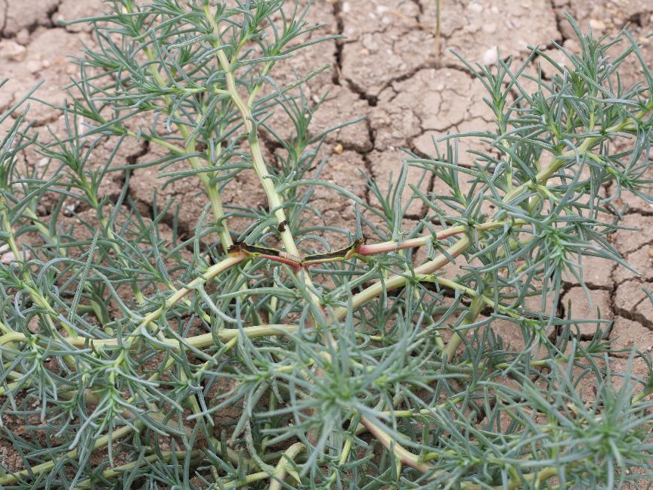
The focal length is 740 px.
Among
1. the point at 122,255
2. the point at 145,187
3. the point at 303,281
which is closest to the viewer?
the point at 303,281

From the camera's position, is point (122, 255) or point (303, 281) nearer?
point (303, 281)

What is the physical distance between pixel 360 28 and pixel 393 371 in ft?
8.93

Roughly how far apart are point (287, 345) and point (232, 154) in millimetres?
773

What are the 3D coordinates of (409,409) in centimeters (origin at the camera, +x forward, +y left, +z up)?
(214, -24, -48)

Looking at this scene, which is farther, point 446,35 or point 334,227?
point 446,35

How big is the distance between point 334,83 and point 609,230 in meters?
1.96

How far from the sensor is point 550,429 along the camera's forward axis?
1.63 meters

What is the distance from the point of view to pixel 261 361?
5.63ft

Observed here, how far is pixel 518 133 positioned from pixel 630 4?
2.04m

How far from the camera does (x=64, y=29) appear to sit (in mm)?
3942

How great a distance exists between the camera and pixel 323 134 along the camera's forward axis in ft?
9.11

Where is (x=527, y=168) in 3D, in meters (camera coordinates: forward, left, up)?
(2.07, -0.56, 0.21)

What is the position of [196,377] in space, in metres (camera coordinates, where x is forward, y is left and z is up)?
(2.08, 0.37, -0.38)

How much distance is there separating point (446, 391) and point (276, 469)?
57cm

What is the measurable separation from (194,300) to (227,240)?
58 centimetres

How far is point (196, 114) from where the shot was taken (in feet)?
9.33

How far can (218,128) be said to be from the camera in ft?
9.04

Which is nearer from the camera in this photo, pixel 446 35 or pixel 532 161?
pixel 532 161

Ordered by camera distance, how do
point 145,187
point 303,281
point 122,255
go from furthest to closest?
point 145,187
point 122,255
point 303,281

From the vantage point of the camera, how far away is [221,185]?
9.61 feet

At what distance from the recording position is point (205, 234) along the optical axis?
257 centimetres

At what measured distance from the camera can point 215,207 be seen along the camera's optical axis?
105 inches
